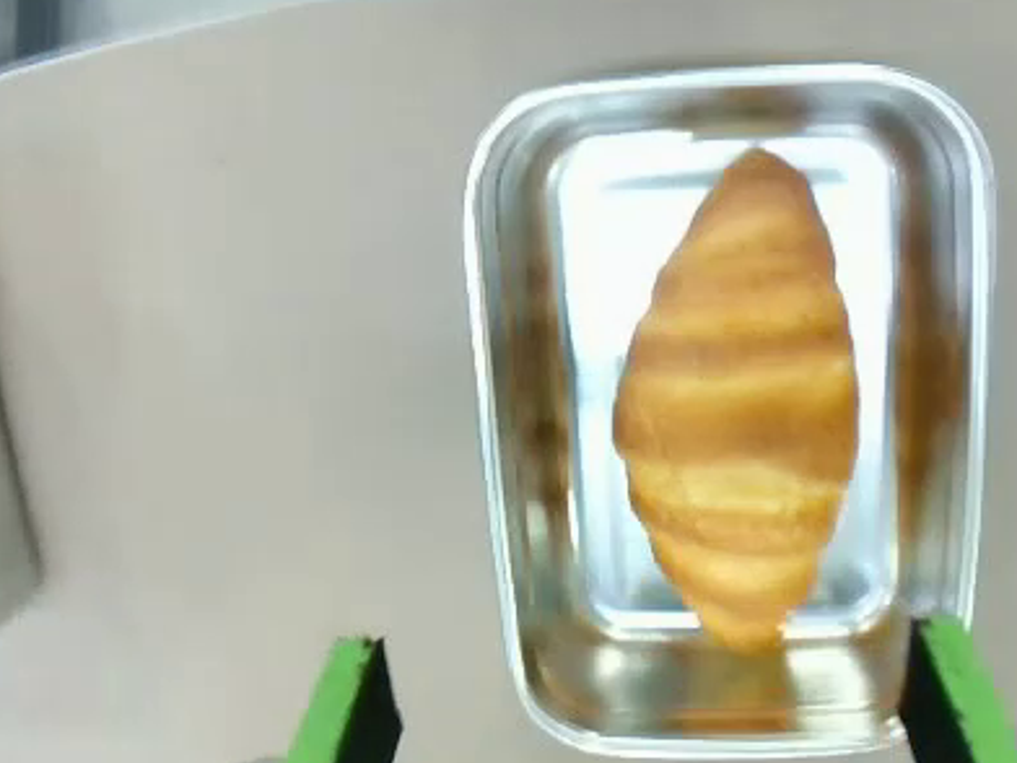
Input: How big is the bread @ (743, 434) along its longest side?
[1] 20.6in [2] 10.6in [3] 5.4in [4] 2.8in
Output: [3] 5.4in
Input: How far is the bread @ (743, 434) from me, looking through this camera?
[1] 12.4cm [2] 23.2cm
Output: [2] 23.2cm
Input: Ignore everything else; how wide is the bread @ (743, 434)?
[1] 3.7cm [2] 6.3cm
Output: [2] 6.3cm
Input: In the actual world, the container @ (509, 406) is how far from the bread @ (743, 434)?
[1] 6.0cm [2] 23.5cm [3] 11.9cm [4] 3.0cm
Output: [1] 6.0cm
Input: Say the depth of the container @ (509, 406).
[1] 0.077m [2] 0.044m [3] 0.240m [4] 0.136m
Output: [3] 0.240m
